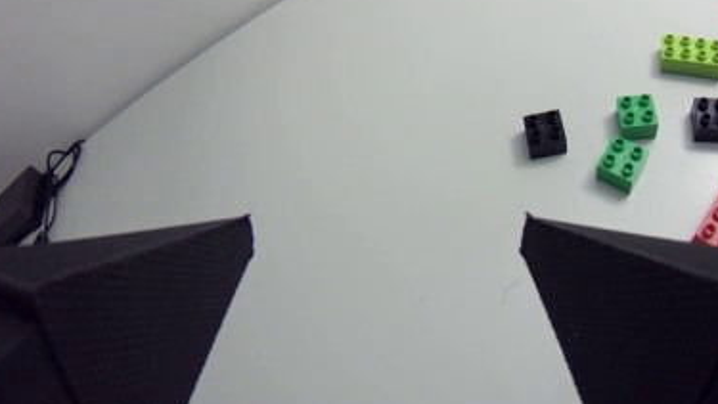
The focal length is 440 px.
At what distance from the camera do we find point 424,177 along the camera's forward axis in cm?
37.1

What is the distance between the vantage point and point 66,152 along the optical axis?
693 mm

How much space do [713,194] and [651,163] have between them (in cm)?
5.8

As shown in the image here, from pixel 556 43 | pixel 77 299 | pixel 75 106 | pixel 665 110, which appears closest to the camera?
pixel 77 299

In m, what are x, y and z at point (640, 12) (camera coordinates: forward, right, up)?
(0.344, 0.288, 0.180)

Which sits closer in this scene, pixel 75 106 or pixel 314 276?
pixel 314 276

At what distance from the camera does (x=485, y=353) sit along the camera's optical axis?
28.2cm

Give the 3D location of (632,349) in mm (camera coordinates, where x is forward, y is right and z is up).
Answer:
(68, 51, -31)

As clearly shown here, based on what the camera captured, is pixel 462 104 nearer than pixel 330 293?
No

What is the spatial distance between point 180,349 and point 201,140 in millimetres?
491

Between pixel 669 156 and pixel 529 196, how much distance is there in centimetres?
12.1

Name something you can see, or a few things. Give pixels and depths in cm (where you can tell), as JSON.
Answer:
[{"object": "dark cable", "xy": [52, 184]}, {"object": "small black brick", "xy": [546, 133], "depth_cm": 31.7}]

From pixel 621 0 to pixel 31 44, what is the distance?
33.85 inches

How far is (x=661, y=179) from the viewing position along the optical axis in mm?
273

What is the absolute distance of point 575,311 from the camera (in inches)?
3.67

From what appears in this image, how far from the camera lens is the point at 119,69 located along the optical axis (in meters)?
0.646

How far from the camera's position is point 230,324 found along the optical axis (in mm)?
381

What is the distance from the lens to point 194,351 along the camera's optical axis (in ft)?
0.300
